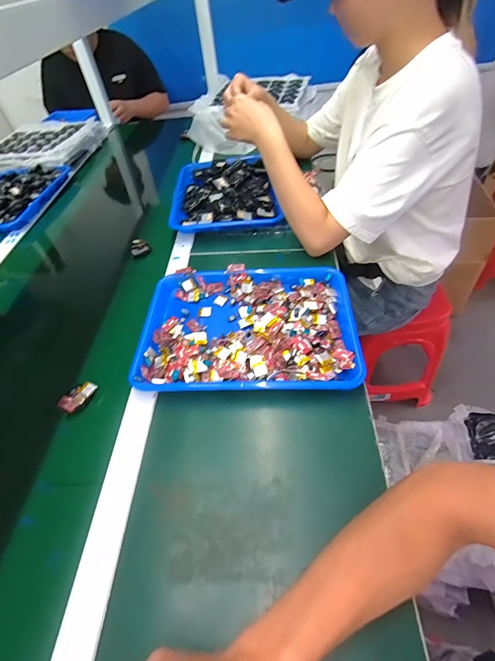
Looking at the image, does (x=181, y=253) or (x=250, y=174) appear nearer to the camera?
(x=181, y=253)

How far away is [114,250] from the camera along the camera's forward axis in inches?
72.74

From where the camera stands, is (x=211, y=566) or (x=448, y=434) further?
(x=448, y=434)

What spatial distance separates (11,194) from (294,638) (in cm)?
109.2

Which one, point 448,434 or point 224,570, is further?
point 448,434

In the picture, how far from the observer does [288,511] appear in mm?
375

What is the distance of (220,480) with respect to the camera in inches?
16.00

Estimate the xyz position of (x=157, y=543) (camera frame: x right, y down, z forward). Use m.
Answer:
(-0.096, 0.227, 0.356)

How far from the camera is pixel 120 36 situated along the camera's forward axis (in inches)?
55.37

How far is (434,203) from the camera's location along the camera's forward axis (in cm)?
64.6

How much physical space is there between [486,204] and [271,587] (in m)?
1.359

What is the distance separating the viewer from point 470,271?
4.022 ft

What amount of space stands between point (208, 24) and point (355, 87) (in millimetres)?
647

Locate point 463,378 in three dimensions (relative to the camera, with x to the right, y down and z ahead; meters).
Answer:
(0.813, 0.181, 1.249)

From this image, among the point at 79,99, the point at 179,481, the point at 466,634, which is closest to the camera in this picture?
the point at 179,481

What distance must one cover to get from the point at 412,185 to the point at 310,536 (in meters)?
0.564

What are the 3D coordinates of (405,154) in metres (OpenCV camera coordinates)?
(0.256, -0.284, 0.538)

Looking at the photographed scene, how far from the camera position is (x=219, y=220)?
702 mm

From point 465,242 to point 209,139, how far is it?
914 mm

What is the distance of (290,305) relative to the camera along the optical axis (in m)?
0.550

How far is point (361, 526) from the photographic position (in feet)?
1.037

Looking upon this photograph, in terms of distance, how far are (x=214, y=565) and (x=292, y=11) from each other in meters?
1.812

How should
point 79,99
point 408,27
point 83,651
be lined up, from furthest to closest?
1. point 79,99
2. point 408,27
3. point 83,651
